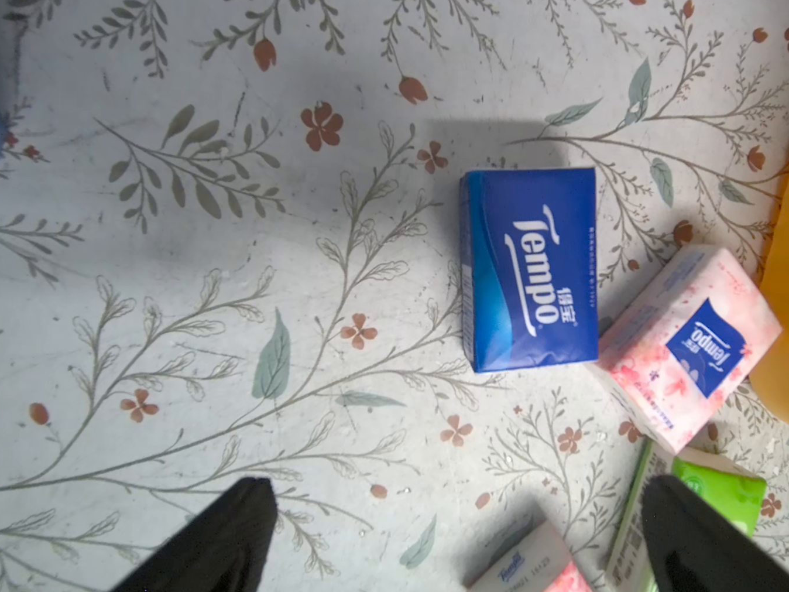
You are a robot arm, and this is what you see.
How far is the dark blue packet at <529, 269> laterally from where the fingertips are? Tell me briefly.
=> From here, 3.0 cm right.
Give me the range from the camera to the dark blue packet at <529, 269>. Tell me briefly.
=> 15.1 cm, roughly.
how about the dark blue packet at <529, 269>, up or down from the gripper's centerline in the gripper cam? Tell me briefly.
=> Shift up.
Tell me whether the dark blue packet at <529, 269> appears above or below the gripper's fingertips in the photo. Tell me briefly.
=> In the photo, the dark blue packet at <529, 269> is above the gripper's fingertips.
